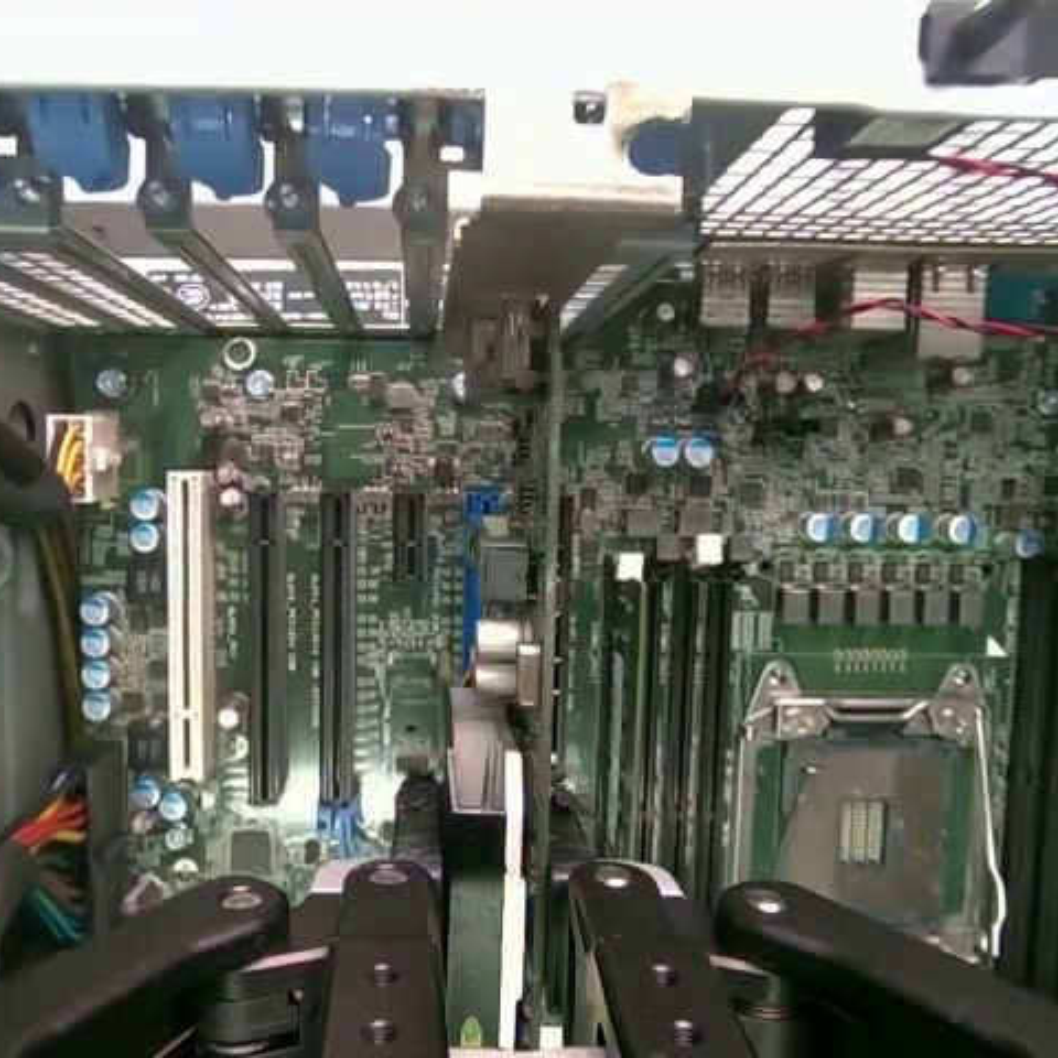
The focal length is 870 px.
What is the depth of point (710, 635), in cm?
25.0
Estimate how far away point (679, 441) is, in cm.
24.7
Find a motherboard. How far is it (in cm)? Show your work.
Location: (801, 538)
Endpoints: (83, 576), (1018, 627)
Size in pixels = sqrt((1018 - 83)**2 + (627 - 576)**2) = 936 px
True size ~ 27.4 cm
Distance = focal length * true size / size in pixels = 870 * 27.4 / 936 = 25.5 cm
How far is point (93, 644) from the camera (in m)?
0.241
